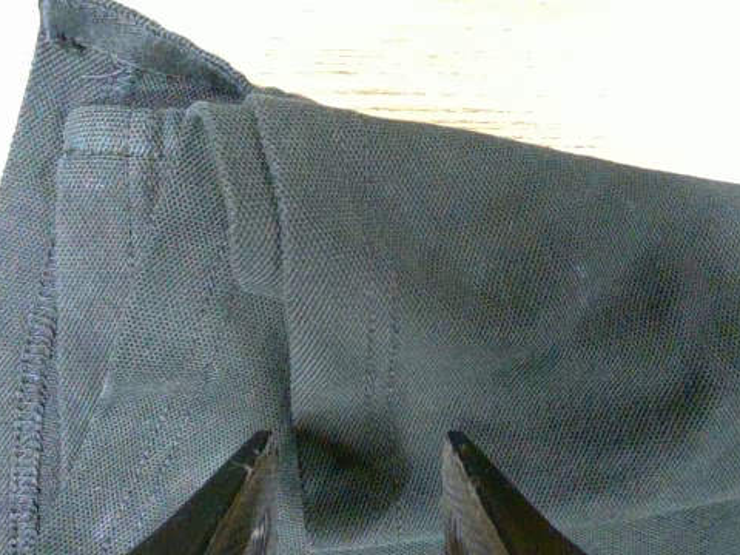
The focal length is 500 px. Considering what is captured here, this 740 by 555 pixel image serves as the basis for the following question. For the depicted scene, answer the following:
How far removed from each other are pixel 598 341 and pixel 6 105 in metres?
0.15

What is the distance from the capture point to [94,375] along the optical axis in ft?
0.36

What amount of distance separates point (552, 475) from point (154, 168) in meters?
0.12

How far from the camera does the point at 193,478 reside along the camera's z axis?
0.11 m

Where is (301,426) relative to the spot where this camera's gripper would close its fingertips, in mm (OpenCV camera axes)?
(-14, 0, 18)

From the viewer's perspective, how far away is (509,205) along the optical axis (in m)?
0.12

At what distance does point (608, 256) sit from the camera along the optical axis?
124 millimetres

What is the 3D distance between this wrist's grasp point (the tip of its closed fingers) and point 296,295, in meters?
0.04

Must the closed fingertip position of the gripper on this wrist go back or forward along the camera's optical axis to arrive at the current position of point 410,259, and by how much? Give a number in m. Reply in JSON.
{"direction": "forward", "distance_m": 0.018}

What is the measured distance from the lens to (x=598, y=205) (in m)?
0.12

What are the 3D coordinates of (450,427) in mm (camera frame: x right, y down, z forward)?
(19, 36, 121)

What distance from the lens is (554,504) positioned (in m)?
0.12

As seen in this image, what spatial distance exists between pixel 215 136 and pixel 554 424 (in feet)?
0.34

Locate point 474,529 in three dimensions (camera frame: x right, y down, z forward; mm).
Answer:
(15, 36, 71)

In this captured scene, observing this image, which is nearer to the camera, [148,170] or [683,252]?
[148,170]

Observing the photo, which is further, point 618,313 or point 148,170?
point 618,313

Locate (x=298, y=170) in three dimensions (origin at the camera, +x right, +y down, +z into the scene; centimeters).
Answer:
(-1.5, -2.2, 10.5)

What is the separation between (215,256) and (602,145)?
0.10 meters

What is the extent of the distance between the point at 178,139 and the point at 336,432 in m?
0.07

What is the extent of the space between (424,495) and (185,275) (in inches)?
2.98

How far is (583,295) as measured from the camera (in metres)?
0.12

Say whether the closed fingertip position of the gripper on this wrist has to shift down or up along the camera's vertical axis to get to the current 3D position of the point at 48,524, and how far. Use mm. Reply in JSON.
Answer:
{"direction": "down", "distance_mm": 22}

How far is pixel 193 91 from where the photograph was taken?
0.11m

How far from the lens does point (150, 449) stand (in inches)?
4.38
